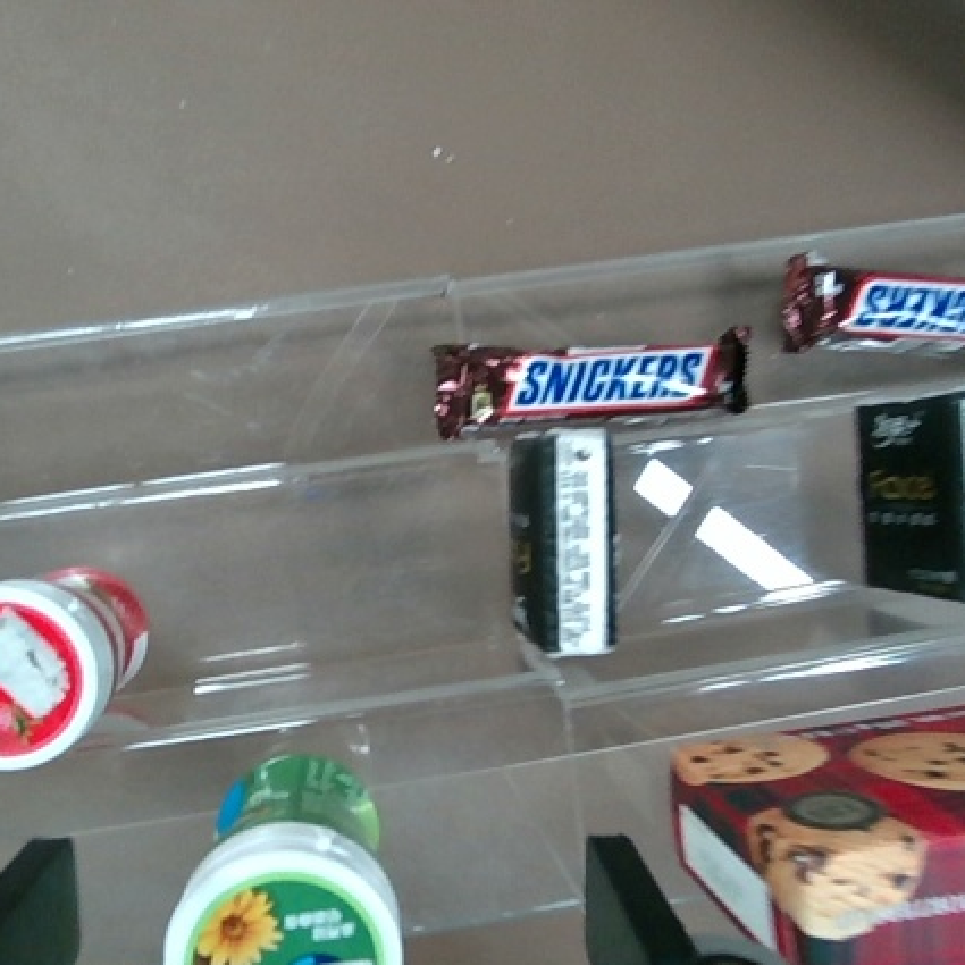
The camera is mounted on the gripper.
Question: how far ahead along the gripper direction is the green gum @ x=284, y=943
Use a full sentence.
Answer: Depth-wise, along the approach, the green gum @ x=284, y=943 lies in front of the fingers by 3.6 cm.

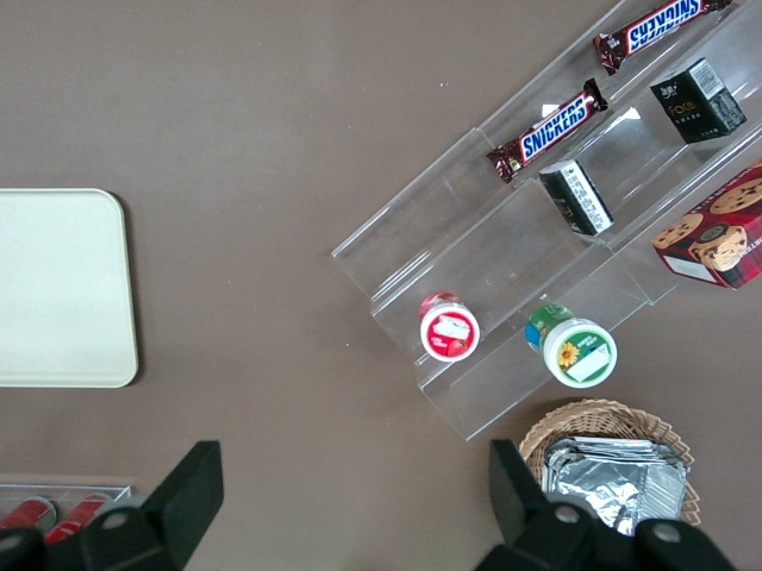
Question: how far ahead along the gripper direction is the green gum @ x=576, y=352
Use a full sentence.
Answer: Depth-wise, along the approach, the green gum @ x=576, y=352 lies in front of the fingers by 20.7 cm.

